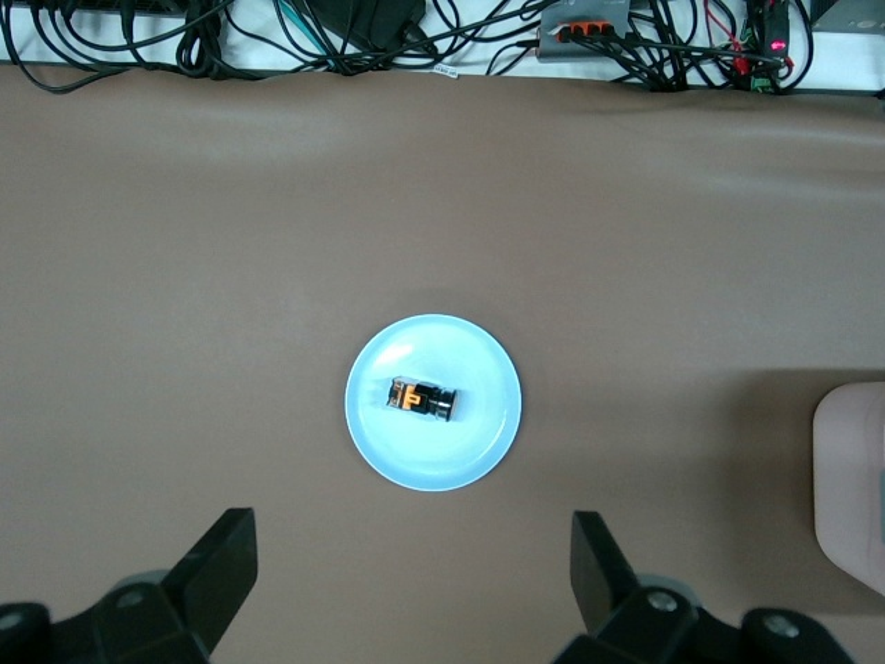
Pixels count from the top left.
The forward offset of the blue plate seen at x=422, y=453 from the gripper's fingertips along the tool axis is 0.41 meters.
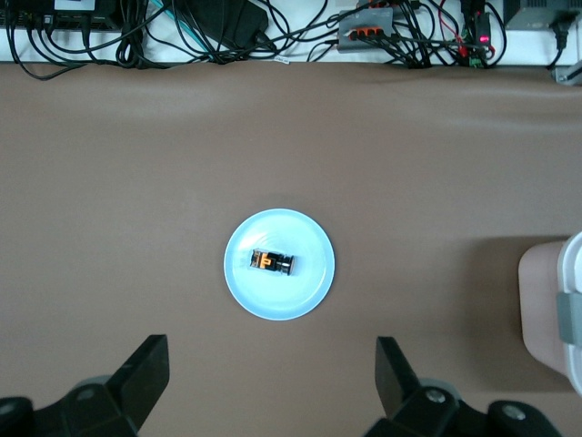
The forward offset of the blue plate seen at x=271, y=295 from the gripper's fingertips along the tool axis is 0.43 meters.
